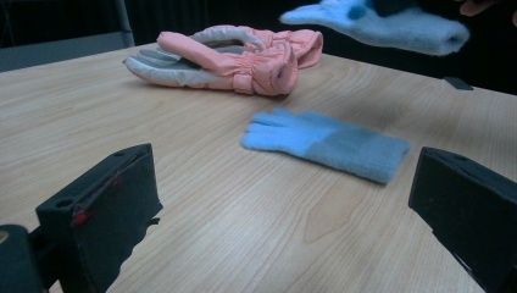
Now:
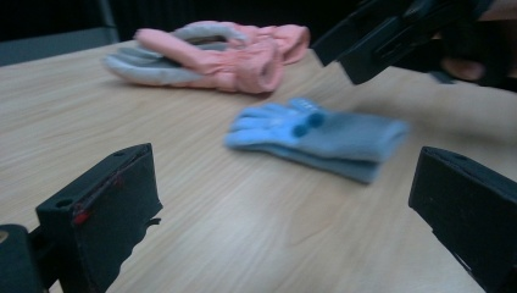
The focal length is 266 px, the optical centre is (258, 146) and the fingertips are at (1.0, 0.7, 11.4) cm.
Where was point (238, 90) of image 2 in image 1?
[254, 93]
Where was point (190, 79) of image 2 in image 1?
[208, 81]
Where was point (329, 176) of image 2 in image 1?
[346, 176]
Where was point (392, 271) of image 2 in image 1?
[407, 271]
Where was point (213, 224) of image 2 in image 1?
[232, 218]
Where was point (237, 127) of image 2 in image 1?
[254, 127]
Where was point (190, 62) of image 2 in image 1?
[208, 65]
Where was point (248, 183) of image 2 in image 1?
[265, 181]
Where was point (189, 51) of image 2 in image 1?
[207, 54]
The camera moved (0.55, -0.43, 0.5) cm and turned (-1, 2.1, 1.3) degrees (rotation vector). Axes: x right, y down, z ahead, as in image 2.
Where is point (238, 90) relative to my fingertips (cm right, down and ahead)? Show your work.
Match in image 1: (254, 93)
Lens distortion: small
Without the rotation = (254, 93) rotated by (1, -2.1, -1.3) degrees = (243, 88)
Disparity in x = 243 - 238 = 5 px, too small to triangulate
Depth by eye ≈ 30.9 cm
Right of the camera = (x - centre x) × depth / focal length = (238 - 258) × 30.9 / 266 = -2.3 cm
Down from the camera = (y - centre y) × depth / focal length = (90 - 146) × 30.9 / 266 = -6.5 cm
From the fingertips = (right, down, depth) - fingertips = (-2.3, -6.5, 30.9) - (1.0, 0.7, 11.4) = (-3.3, -7.2, 19.5) cm
Between the fingers? no
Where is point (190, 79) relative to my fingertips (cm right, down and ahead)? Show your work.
Match in image 1: (208, 81)
Lens distortion: small
Without the rotation = (208, 81) rotated by (1, -2.1, -1.3) degrees = (196, 77)
Disparity in x = 196 - 190 = 6 px, too small to triangulate
Depth by eye ≈ 30.8 cm
Right of the camera = (x - centre x) × depth / focal length = (190 - 258) × 30.8 / 266 = -7.9 cm
Down from the camera = (y - centre y) × depth / focal length = (79 - 146) × 30.8 / 266 = -7.8 cm
From the fingertips = (right, down, depth) - fingertips = (-7.9, -7.8, 30.8) - (1.0, 0.7, 11.4) = (-8.9, -8.5, 19.4) cm
Between the fingers? no
